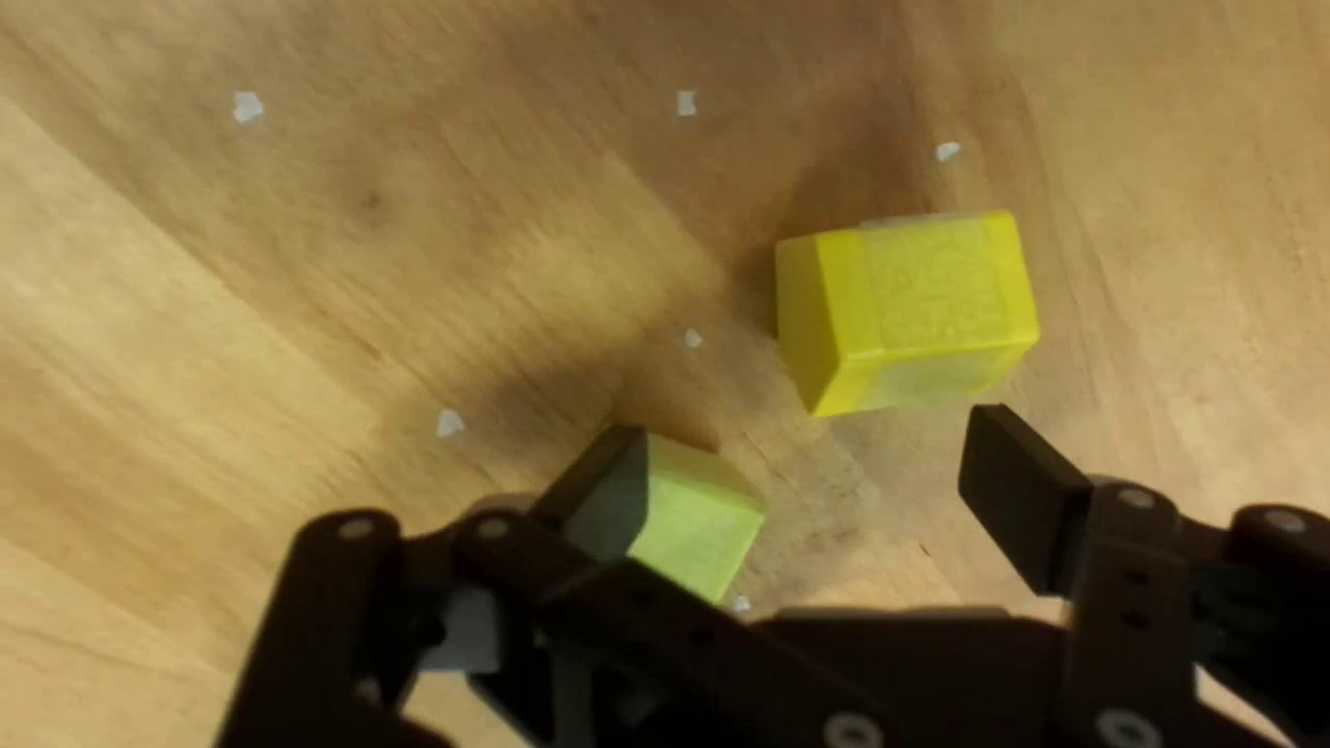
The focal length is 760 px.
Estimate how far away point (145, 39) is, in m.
0.131
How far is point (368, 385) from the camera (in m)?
0.164
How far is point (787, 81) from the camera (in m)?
0.154
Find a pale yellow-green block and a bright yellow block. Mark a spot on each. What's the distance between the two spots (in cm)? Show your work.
Pale yellow-green block: at (703, 505), depth: about 15.5 cm
Bright yellow block: at (907, 323), depth: about 13.8 cm
Gap in the image plane: about 5.1 cm
Depth gap = 15.5 - 13.8 = 1.7 cm
Straight-line distance = sqrt(gap in the image plane^2 + depth gap^2) = sqrt(5.1^2 + 1.7^2) = 5.4 cm
